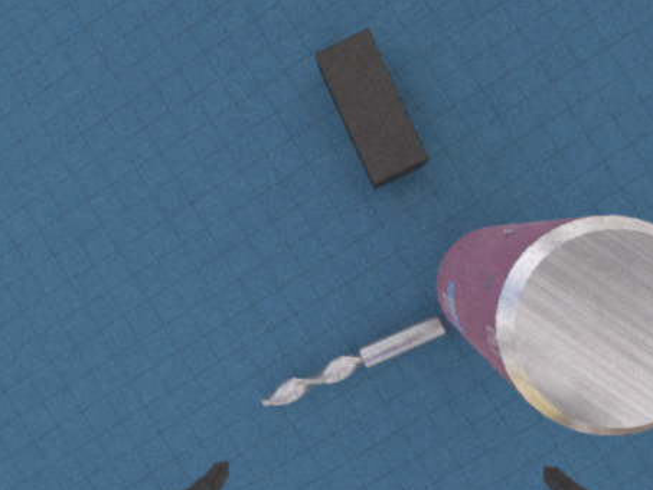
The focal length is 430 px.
<question>distance the box located at (371, 108) and point (19, 301)</question>
<answer>around 24.1 centimeters</answer>
<question>distance the can located at (588, 317) and point (120, 175)</question>
<answer>around 25.4 centimeters</answer>
<question>distance point (361, 0) and point (526, 185)</question>
<answer>around 14.4 centimeters</answer>
<question>distance point (77, 466) and point (273, 46)</question>
<answer>around 27.9 centimeters</answer>
<question>The can located at (588, 317) vs the box located at (371, 108), which is nearer the lens?</question>
<answer>the can</answer>
<question>Please verify whether the lens is less than 10 centimeters from point (120, 175). Return a boolean.</question>
<answer>false</answer>
